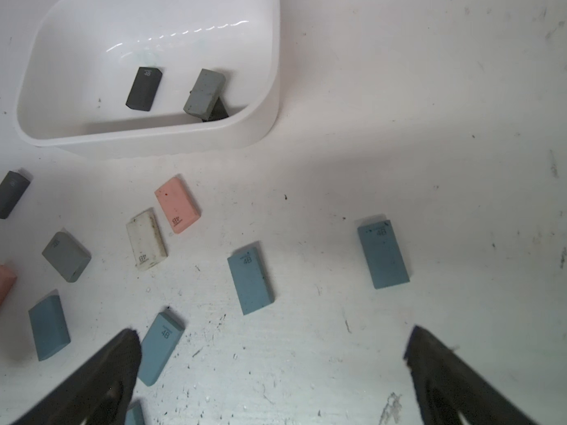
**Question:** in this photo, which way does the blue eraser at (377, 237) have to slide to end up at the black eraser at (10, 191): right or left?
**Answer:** Left

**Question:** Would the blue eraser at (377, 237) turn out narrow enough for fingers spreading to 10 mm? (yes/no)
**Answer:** No

